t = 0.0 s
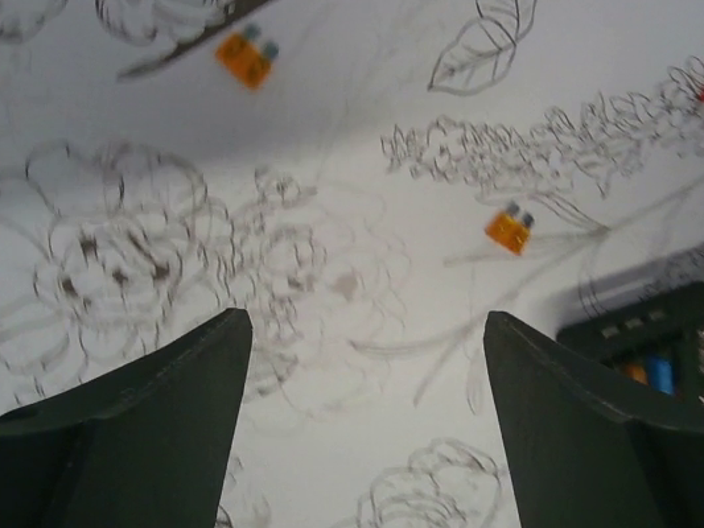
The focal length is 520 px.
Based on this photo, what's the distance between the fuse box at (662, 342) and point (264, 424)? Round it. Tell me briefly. approx 19 centimetres
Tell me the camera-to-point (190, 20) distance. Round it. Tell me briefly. 19 centimetres from the camera.
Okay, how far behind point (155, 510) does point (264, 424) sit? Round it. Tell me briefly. Around 16 centimetres deeper.
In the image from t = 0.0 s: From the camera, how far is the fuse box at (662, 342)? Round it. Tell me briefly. The depth is 23 centimetres.
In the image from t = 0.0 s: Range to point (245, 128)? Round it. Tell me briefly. That's 20 centimetres.
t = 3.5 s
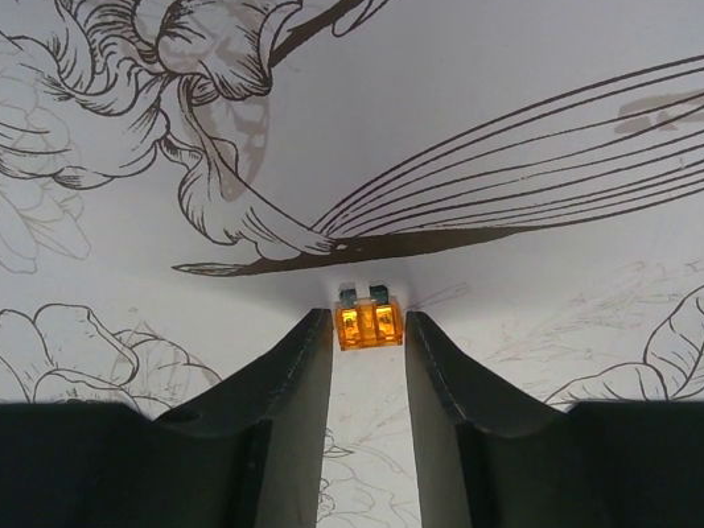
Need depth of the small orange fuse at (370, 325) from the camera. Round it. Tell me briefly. 15 centimetres.
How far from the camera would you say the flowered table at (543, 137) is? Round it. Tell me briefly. 13 centimetres.
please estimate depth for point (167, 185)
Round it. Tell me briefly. 14 centimetres or so.
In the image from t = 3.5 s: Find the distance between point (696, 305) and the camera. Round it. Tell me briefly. Approximately 14 centimetres.
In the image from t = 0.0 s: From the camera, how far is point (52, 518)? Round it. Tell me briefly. Estimated at 6 centimetres.
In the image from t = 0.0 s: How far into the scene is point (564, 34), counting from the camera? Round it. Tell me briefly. About 21 centimetres.
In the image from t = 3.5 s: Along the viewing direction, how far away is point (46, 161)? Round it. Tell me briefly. It's about 14 centimetres away.
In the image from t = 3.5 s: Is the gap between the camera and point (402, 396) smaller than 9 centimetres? nope
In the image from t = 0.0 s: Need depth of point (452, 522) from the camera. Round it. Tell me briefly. About 28 centimetres.
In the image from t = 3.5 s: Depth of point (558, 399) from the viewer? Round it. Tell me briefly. Depth: 16 centimetres.
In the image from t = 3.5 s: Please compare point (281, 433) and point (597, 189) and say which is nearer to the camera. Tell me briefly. Point (281, 433).
